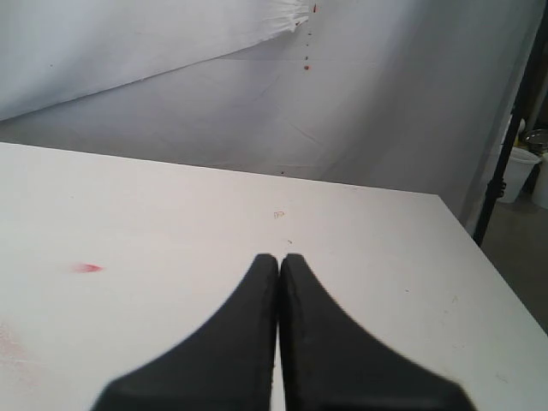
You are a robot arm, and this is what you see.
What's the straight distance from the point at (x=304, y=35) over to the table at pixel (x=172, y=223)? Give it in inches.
Around 21.5 inches
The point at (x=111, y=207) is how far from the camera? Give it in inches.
Around 22.0 inches
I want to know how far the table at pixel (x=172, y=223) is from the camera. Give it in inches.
Around 21.5 inches
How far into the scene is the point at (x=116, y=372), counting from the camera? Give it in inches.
Around 13.4 inches
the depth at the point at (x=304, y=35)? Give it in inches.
Around 35.3 inches
